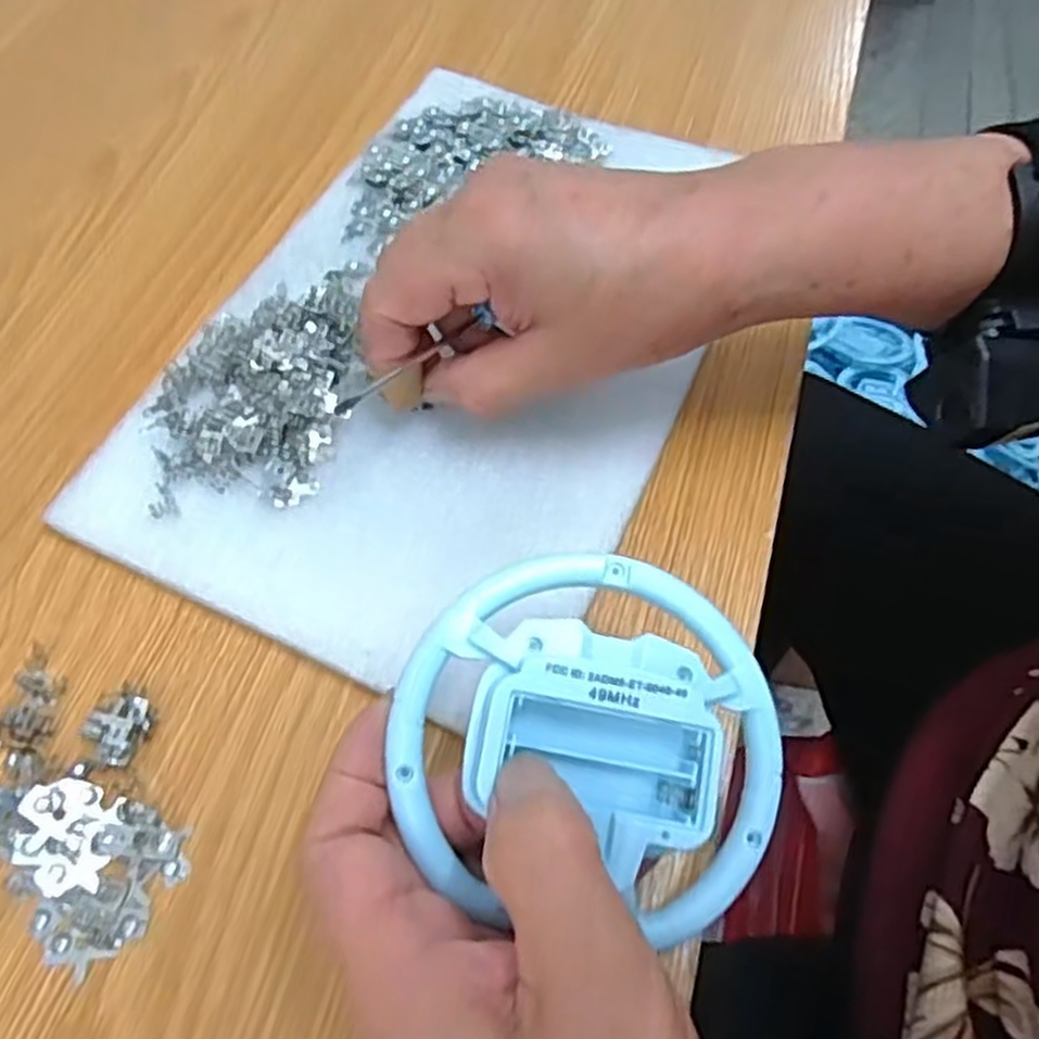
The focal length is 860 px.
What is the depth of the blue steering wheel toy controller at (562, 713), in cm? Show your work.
Endpoints: (383, 751), (782, 751)
Real span ≈ 10.4 cm
Span in pixels = 782 - 383 = 399 px
Distance = focal length * real span / span in pixels = 860 * 10.4 / 399 = 22.4 cm
